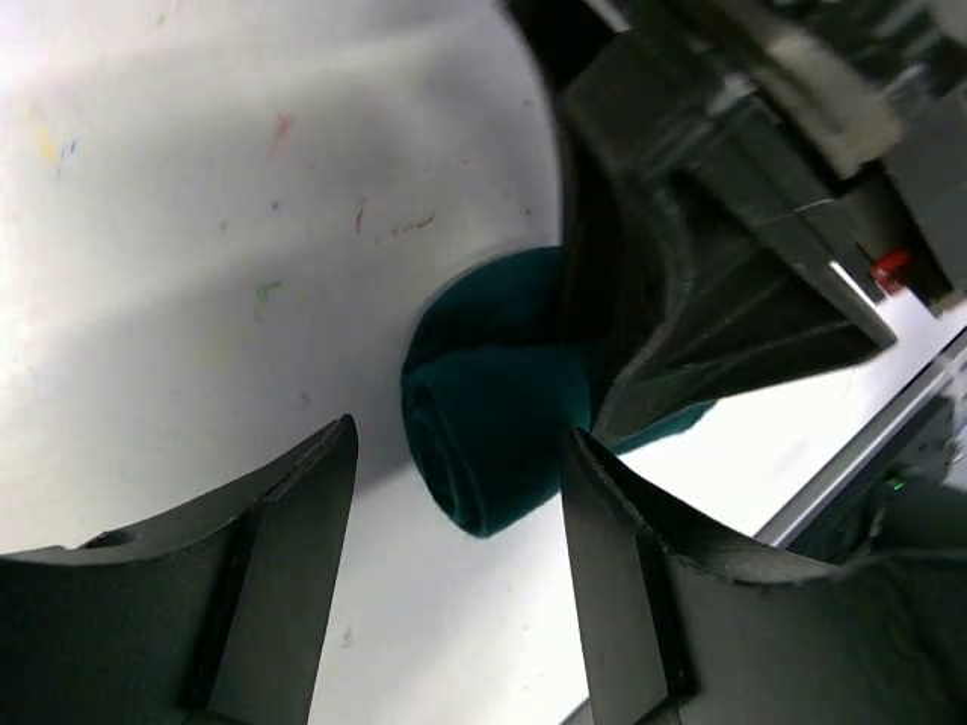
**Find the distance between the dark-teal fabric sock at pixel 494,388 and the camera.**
15.2 centimetres, roughly.

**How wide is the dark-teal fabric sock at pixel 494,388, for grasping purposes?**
5.4 centimetres, roughly.

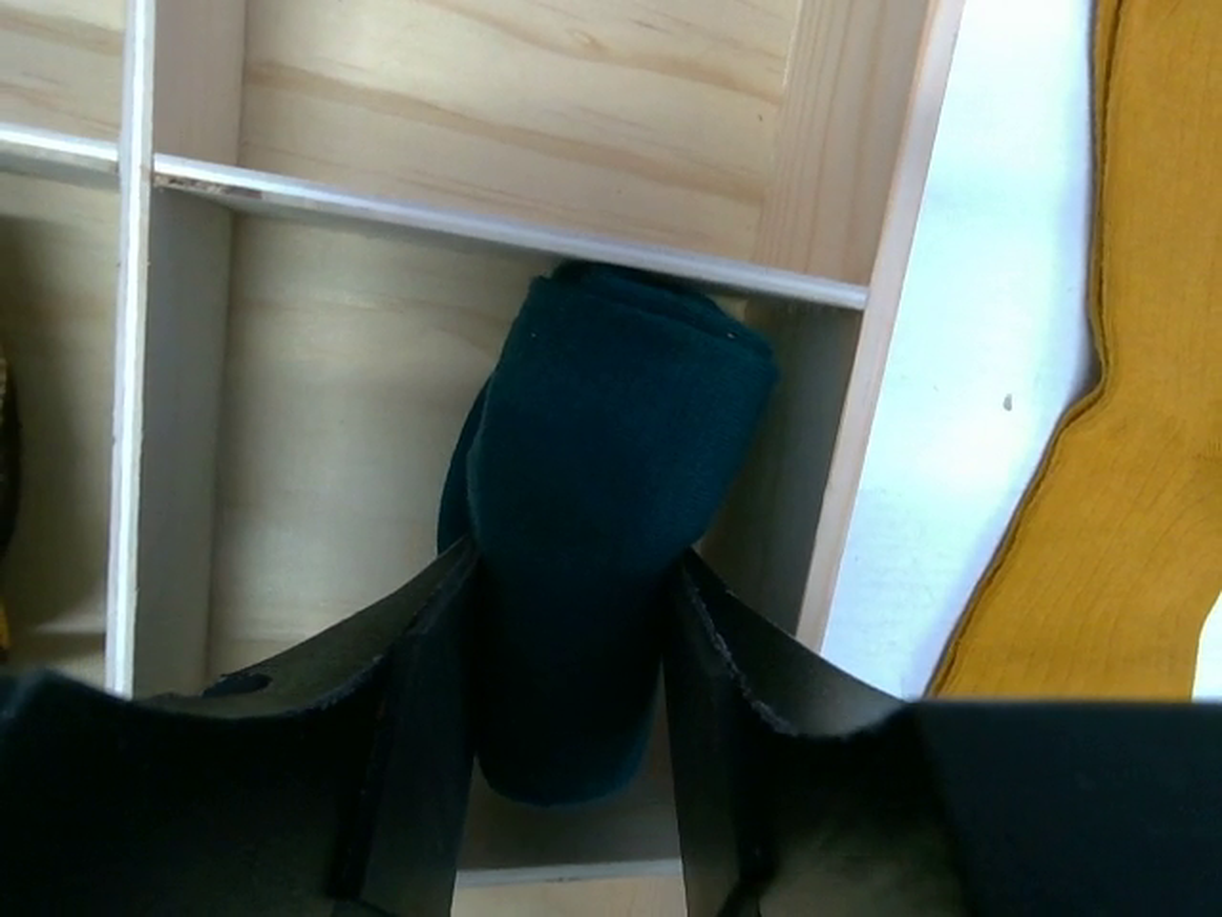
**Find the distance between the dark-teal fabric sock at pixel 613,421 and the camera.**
11.3 centimetres, roughly.

